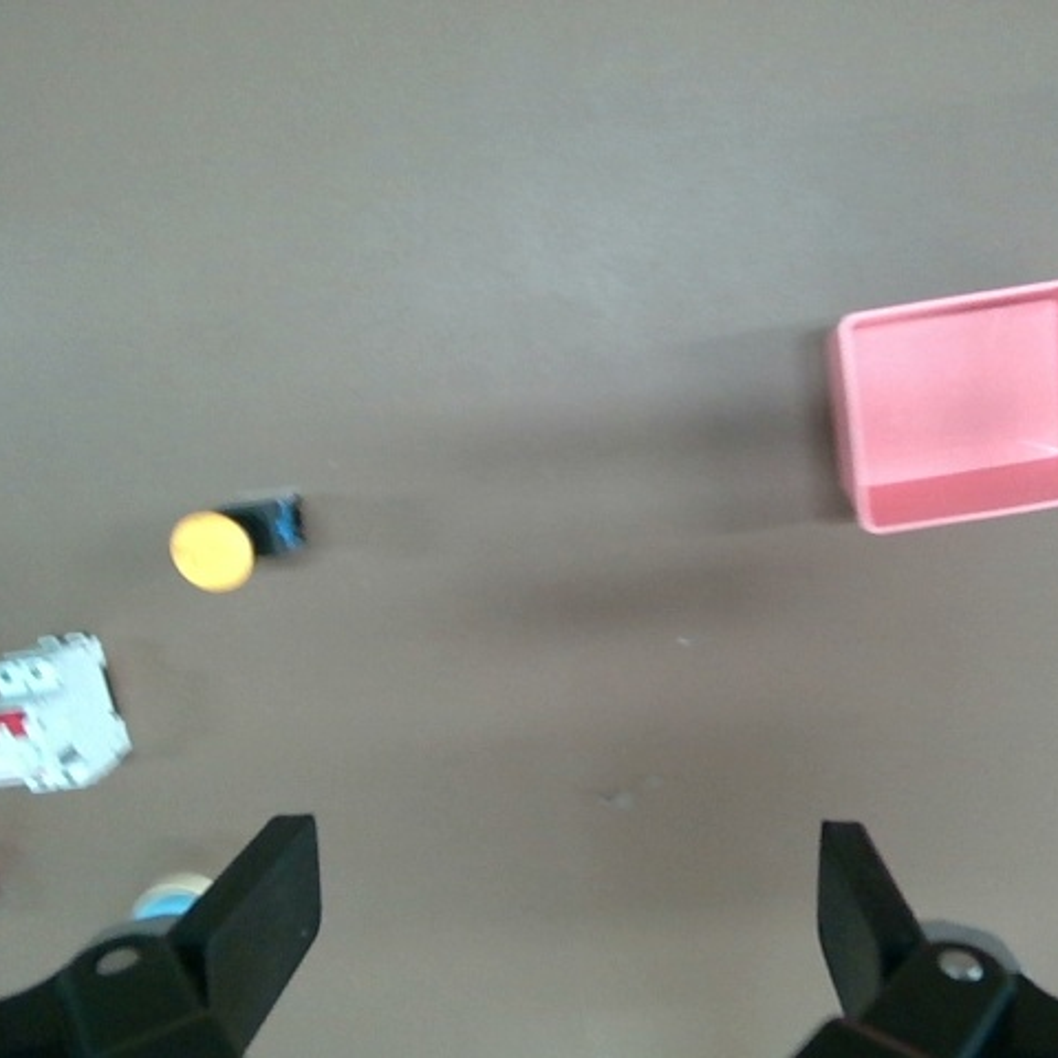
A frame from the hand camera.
For my lab report, what is the width of the yellow button?
Answer:
Looks like 0.044 metres.
How far from the camera would you say the pink bin is?
Answer:
That's 0.479 metres.
